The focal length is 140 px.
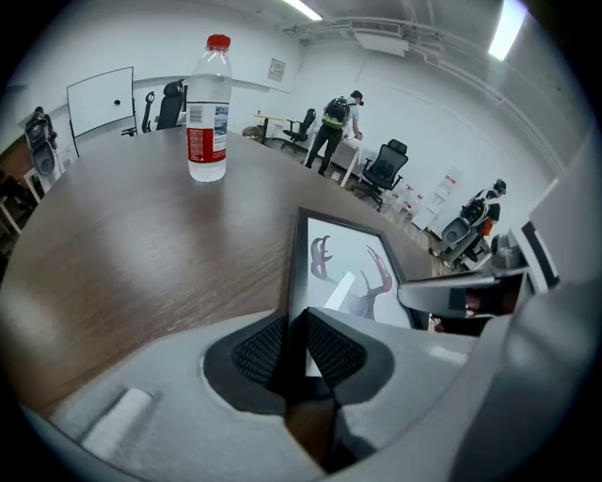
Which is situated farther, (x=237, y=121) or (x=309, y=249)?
(x=237, y=121)

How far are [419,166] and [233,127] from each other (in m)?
4.20

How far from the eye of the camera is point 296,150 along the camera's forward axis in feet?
11.47

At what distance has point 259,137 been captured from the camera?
10.153 feet

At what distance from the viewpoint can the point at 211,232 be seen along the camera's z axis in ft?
0.48

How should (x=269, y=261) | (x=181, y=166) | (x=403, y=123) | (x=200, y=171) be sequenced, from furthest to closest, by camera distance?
(x=403, y=123) > (x=181, y=166) > (x=200, y=171) > (x=269, y=261)

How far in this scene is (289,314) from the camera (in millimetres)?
112

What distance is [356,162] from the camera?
2.13m

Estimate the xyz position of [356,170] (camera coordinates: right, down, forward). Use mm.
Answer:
(1296, -1459, 2779)

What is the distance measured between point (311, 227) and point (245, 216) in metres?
0.09

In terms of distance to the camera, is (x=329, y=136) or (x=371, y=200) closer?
(x=329, y=136)

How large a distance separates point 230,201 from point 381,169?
2753mm

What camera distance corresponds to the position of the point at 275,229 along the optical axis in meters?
0.18

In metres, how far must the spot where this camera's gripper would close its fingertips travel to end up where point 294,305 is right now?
0.01

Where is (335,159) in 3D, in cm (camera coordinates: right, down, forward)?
(90.9, -187.4, 307.3)

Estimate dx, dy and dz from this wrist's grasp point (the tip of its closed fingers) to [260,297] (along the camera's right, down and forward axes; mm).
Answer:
(-40, -3, 5)

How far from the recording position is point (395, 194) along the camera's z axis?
2450 millimetres

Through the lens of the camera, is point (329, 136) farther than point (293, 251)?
Yes

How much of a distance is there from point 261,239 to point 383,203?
298.4 centimetres

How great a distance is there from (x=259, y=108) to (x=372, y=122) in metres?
2.79

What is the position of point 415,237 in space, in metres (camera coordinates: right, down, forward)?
(1.973, -0.005, 1.972)

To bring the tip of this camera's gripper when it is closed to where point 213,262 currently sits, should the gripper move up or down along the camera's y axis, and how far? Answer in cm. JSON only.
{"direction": "up", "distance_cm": 3.0}

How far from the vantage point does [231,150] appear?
1.141ft

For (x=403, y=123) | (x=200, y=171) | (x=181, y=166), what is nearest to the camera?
(x=200, y=171)

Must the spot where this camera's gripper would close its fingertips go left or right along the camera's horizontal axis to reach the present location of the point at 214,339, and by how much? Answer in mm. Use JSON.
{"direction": "left", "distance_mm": 51}

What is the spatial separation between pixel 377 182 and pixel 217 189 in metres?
2.44

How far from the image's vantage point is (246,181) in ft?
0.80
